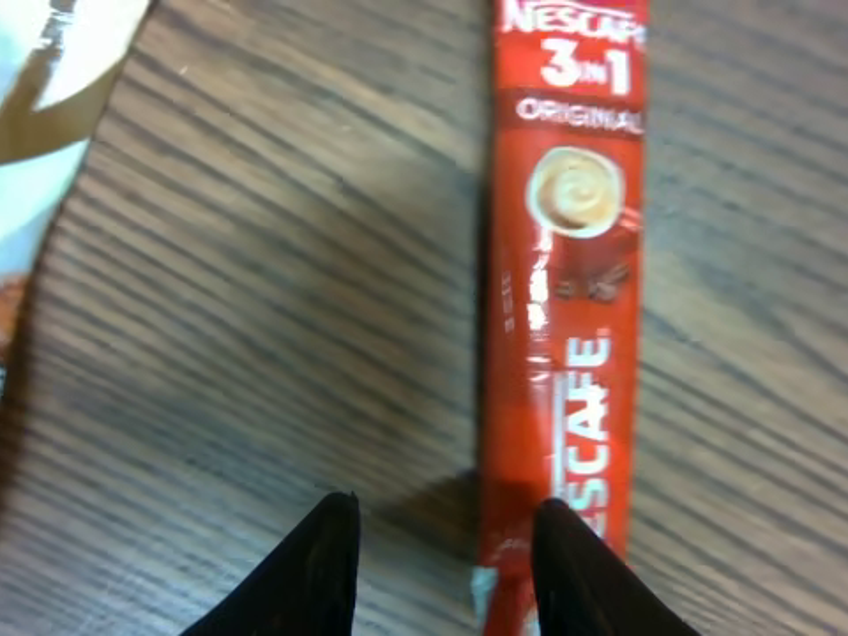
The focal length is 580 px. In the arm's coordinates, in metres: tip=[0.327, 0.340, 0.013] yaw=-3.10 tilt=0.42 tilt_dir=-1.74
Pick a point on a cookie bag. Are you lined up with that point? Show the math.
Cookie bag: pixel (6, 64)
Going straight down, the gripper lands at: (441, 489)
Error right in the image: about -0.075 m
Error up in the image: about 0.077 m
Image right, in the arm's axes = (cos(yaw), sin(yaw)) = (cos(-3.10), sin(-3.10)) = (-0.999, -0.042)
Image up, in the arm's axes = (-sin(yaw), cos(yaw)) = (0.042, -0.999)
Move = error right * image right + error up * image up = -0.075 * (-0.999, -0.042) + 0.077 * (0.042, -0.999) = (0.078, -0.074) m
Target = tip + move = (0.327, 0.340) + (0.078, -0.074) = (0.405, 0.266) m
Length of the move = sqrt(0.078^2 + (-0.074)^2) = 0.108 m
Lined up (within 0.02 m)? 0.108 >= 0.02, so no
